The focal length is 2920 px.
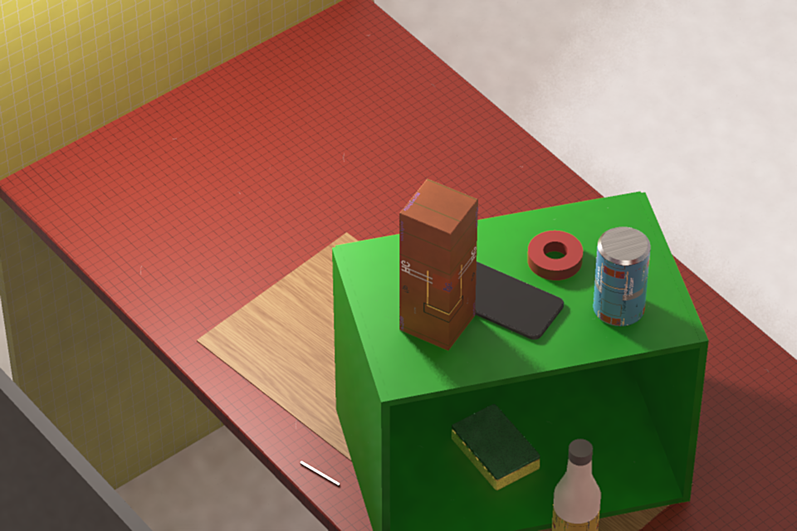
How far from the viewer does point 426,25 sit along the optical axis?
19.164ft

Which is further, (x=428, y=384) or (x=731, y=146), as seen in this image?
(x=731, y=146)

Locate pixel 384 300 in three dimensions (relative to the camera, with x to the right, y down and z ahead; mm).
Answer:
(-18, 45, 3749)

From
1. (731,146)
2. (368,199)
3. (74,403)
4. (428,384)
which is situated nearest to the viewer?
(428,384)

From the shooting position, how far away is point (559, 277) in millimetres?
3769

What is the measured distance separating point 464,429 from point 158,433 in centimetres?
115.6

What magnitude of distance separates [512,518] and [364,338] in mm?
373

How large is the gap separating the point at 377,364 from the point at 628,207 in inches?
16.99

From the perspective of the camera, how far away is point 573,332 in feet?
12.177

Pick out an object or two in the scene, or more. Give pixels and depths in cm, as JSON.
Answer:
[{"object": "phone", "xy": [514, 303], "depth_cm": 373.5}]

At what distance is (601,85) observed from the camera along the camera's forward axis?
5721 mm

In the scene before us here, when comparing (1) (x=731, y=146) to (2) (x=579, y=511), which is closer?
(2) (x=579, y=511)

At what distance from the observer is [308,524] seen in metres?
4.978

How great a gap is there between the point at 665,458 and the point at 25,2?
1.115 meters

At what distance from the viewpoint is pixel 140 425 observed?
16.292 feet

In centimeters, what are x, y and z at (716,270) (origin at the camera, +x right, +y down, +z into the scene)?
(58.5, 0.8, 538.4)

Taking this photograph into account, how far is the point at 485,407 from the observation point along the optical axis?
403.8 centimetres

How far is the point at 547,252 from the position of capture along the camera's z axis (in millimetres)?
3806
